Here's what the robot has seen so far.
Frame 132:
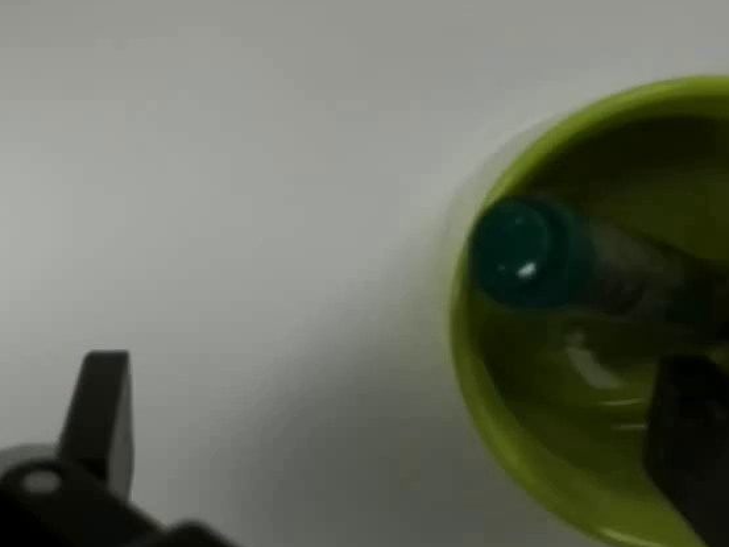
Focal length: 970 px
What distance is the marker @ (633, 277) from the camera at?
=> 7.2 inches
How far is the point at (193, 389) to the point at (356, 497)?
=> 2.2 inches
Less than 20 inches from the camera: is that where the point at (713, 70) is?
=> Yes
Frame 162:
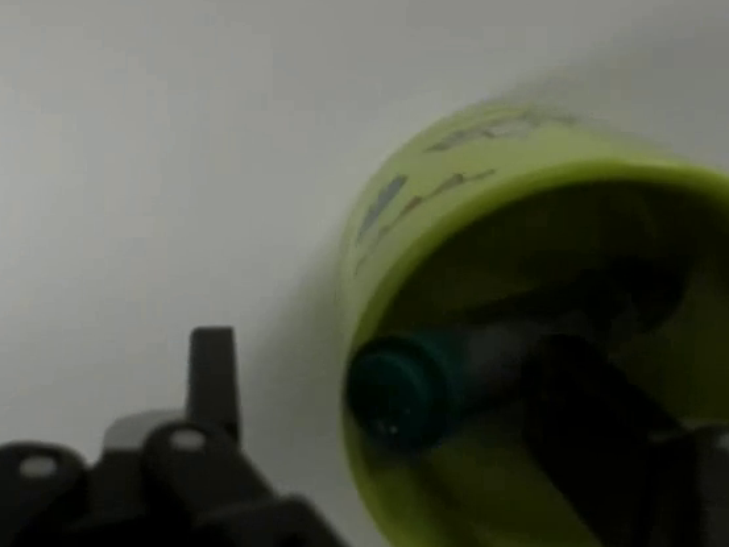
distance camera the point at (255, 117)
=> 9.4 inches
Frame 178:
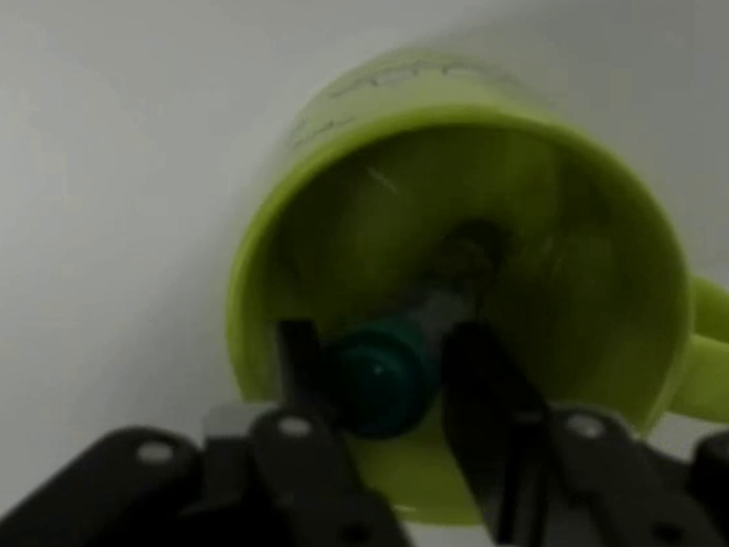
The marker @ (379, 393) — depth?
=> 6.7 inches
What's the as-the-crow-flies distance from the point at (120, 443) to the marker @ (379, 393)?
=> 2.4 inches
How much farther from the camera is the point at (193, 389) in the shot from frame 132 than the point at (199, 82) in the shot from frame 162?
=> 1.5 inches
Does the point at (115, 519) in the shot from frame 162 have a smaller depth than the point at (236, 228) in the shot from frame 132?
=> Yes
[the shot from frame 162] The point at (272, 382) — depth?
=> 10.2 inches
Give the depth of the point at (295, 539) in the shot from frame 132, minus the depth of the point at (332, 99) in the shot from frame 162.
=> 1.6 inches
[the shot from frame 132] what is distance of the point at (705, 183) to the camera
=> 9.7 inches
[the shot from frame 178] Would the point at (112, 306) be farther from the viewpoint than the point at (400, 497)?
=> Yes
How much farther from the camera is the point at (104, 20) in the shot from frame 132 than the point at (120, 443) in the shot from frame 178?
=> 5.7 inches
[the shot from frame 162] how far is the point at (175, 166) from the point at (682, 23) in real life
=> 4.9 inches
